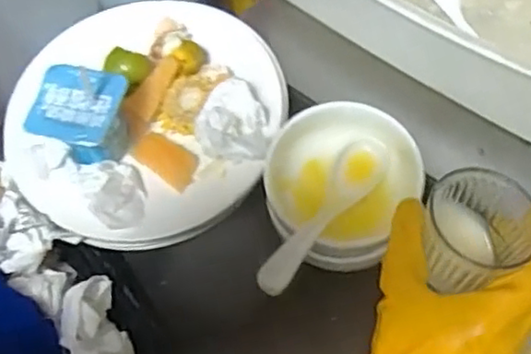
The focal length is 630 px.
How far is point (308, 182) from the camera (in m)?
0.447
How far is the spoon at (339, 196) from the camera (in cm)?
44.5
